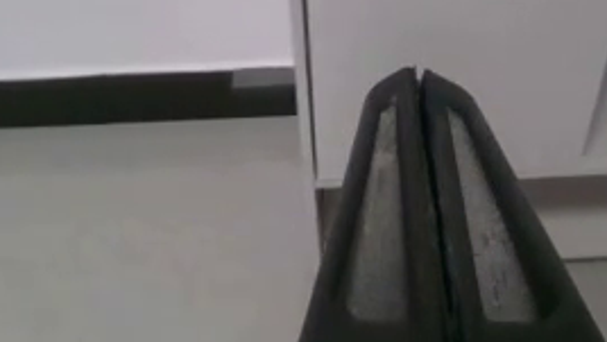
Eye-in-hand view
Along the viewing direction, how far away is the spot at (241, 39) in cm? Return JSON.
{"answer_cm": 76.3}
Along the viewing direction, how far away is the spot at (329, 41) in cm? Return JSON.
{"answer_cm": 49.7}
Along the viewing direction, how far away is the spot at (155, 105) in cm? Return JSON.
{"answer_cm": 80.5}
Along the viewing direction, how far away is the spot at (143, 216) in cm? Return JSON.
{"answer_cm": 73.8}
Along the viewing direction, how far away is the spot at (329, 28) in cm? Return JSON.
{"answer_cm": 48.9}
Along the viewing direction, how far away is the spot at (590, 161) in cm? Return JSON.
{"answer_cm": 59.0}
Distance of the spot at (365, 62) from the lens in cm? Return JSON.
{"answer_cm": 51.1}
